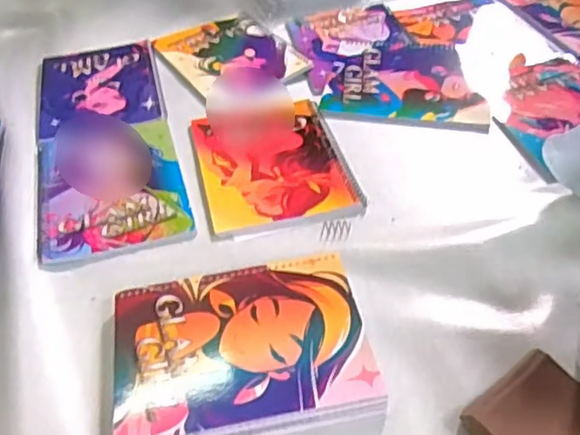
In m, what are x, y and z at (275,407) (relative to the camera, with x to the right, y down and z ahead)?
(-0.011, 0.138, 0.456)

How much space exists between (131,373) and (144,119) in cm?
37.0

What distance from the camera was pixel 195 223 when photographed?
2.034 feet

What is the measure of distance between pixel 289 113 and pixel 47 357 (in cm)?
38.8

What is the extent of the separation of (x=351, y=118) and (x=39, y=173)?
36.0cm

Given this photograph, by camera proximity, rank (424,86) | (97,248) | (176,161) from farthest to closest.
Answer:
(424,86)
(176,161)
(97,248)

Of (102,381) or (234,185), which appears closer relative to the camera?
(102,381)

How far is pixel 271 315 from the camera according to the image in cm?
51.3

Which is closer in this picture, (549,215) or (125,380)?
(125,380)

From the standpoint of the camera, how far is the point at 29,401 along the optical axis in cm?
48.3

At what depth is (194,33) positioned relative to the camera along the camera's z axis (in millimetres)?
918

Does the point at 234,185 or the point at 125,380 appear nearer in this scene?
the point at 125,380

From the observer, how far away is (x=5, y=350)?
52.0 centimetres

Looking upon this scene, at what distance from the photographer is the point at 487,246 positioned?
58.2 cm

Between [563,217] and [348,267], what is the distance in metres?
0.22

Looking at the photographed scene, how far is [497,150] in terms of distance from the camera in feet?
2.25

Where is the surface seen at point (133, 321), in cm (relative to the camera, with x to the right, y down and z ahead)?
(-12.9, 8.5, 51.6)

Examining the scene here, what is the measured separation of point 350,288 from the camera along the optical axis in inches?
20.89

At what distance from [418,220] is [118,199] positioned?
305mm

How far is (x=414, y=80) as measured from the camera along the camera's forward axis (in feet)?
2.56

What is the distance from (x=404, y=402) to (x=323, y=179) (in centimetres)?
26.2

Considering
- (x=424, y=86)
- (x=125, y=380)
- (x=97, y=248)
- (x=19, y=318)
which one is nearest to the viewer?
(x=125, y=380)

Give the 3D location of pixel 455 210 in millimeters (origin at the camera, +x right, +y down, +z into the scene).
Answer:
(161, -7, 616)
